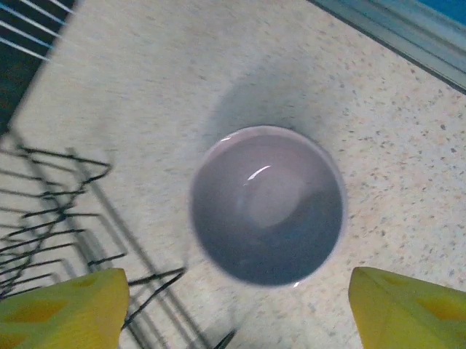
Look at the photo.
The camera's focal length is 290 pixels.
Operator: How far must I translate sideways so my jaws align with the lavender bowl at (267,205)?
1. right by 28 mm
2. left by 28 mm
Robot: 1.
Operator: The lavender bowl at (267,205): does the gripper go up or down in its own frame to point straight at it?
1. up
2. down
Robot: 2.
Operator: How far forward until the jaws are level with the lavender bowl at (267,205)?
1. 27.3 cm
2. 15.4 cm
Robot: 2.
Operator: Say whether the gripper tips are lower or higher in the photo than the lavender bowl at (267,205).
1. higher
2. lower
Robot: 2.
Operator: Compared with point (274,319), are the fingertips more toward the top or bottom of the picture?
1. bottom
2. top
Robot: 2.
